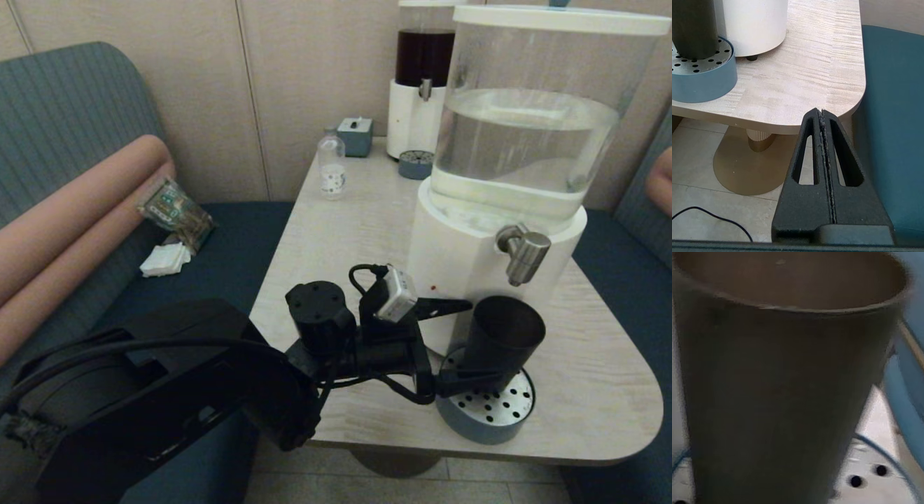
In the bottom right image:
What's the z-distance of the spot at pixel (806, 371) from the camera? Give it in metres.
0.125
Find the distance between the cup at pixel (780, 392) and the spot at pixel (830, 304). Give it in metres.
0.057
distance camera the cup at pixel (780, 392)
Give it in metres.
0.130
